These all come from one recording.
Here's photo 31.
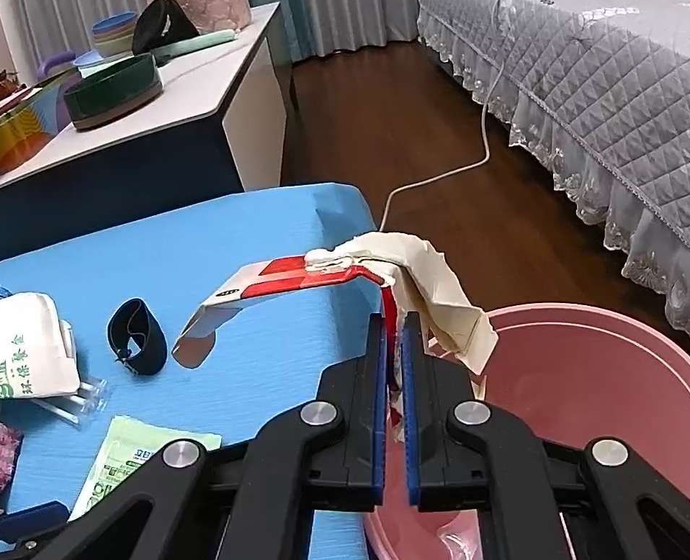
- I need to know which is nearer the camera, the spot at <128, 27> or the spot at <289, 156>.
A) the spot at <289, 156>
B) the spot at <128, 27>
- B
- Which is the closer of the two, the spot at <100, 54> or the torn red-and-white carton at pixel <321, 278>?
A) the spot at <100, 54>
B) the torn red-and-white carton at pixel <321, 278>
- B
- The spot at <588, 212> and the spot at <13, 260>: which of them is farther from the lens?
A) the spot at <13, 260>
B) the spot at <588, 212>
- B
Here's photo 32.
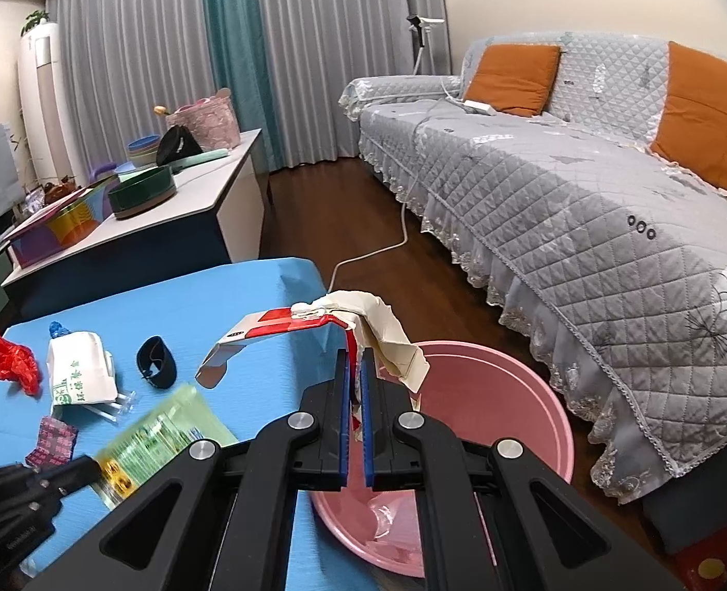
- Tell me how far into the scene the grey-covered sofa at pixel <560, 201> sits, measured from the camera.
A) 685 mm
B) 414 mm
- B
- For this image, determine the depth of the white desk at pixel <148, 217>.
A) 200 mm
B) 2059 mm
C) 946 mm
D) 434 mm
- D
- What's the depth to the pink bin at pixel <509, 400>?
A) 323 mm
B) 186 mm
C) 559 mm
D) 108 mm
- A
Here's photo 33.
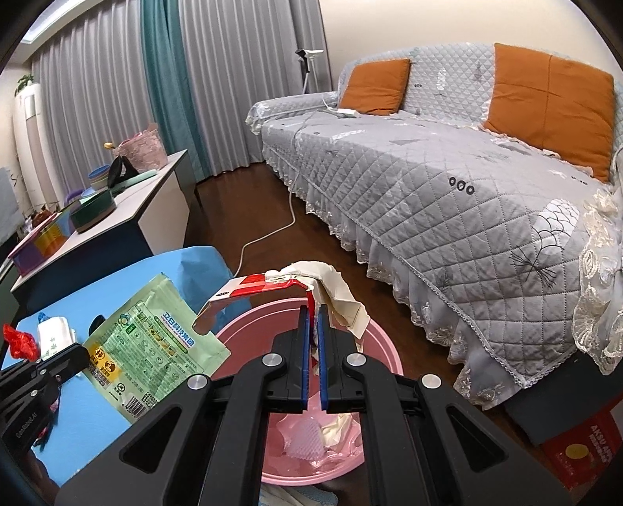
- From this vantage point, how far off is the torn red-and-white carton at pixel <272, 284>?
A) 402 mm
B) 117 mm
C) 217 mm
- B
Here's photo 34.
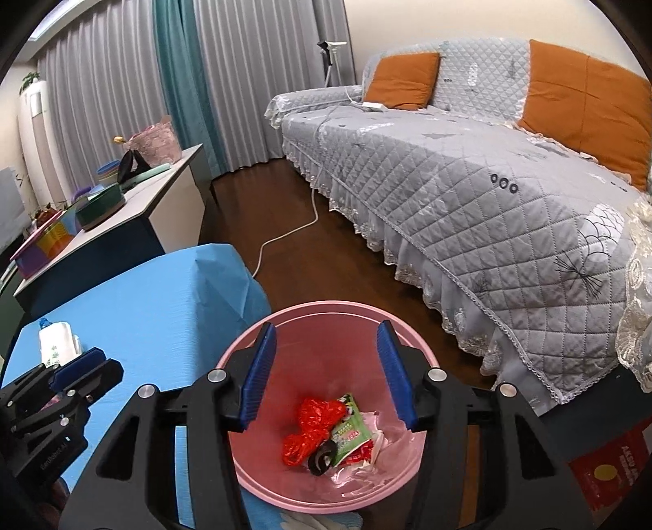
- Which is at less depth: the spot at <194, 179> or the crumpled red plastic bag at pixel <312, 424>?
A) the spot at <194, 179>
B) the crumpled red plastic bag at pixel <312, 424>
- B
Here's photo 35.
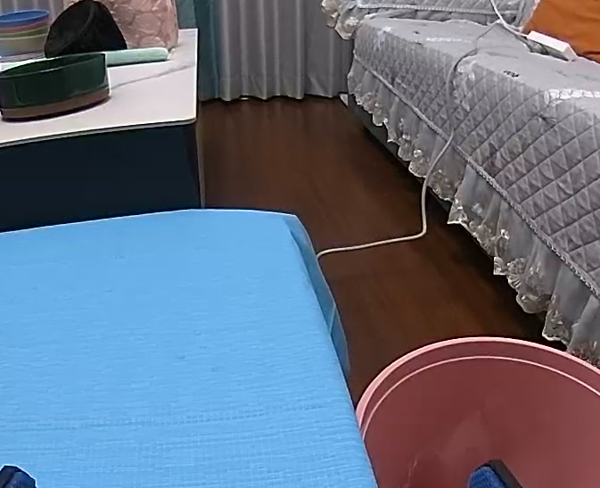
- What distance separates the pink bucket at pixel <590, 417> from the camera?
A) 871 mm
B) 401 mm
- B
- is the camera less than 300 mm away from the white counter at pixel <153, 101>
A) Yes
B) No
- B
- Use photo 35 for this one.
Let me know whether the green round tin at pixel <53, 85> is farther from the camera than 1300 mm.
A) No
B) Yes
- A
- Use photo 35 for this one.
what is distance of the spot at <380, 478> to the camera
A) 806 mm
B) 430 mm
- B
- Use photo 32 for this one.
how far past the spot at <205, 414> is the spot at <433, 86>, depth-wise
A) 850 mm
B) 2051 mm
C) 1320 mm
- C
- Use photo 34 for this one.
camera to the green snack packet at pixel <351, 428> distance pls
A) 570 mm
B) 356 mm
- B
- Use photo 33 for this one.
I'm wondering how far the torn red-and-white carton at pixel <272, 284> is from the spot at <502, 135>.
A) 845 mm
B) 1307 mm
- A
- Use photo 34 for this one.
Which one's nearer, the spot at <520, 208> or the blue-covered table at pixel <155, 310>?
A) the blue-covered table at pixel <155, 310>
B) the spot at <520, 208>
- B
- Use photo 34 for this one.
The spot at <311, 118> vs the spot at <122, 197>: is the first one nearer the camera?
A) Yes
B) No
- B
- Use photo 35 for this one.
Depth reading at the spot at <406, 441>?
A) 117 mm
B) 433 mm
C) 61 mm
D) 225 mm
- B
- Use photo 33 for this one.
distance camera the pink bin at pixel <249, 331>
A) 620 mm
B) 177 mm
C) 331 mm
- C
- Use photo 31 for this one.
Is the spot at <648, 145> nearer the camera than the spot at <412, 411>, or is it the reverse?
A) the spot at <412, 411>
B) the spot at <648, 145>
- A
